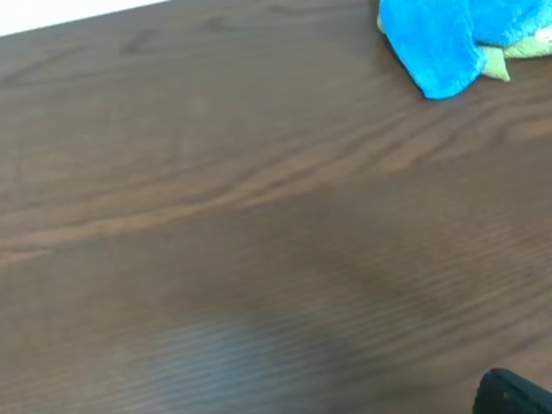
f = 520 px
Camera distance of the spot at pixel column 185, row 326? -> 32.6 centimeters
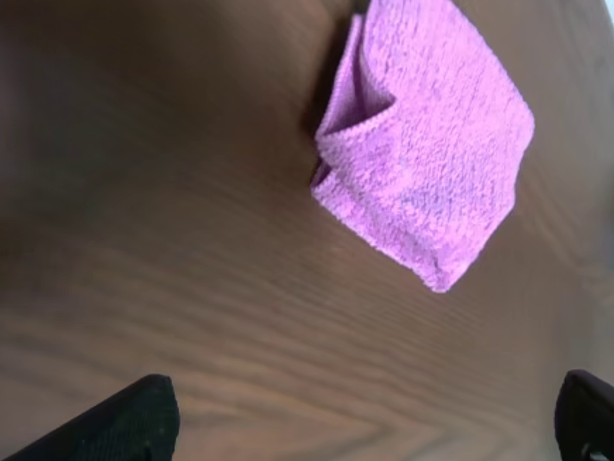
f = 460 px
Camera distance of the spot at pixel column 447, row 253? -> 22.9 centimeters
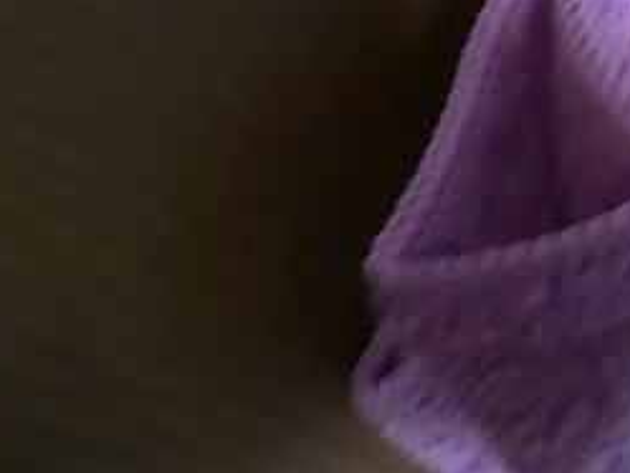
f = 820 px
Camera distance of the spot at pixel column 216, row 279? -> 11.2 centimeters
